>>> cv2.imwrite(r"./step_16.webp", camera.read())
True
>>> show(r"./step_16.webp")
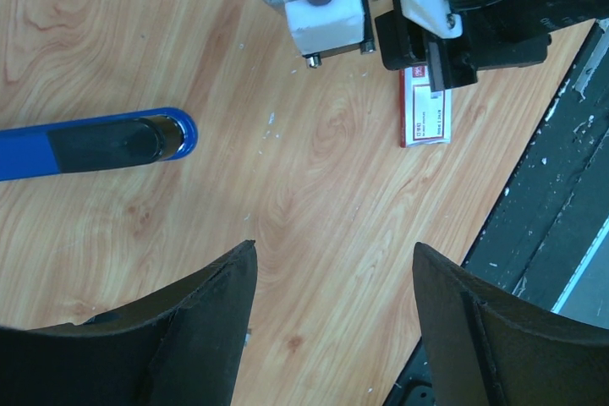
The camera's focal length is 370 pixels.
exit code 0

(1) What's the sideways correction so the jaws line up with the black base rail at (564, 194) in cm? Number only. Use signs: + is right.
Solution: 21.5
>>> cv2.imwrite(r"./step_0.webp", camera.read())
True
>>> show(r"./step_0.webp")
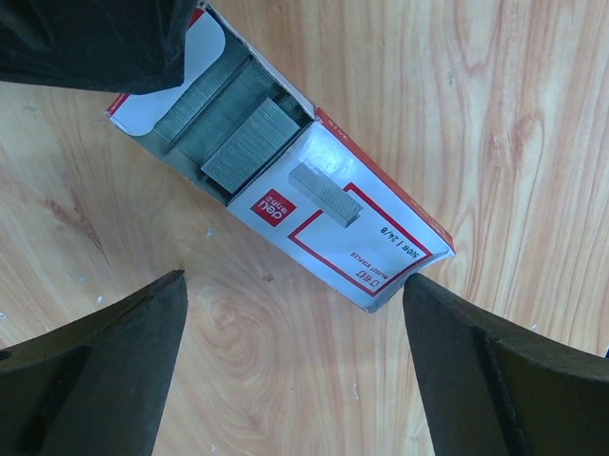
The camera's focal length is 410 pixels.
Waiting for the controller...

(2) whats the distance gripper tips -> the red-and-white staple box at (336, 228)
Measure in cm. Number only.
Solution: 3.2
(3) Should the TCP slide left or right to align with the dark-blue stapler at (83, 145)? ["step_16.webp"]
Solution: left
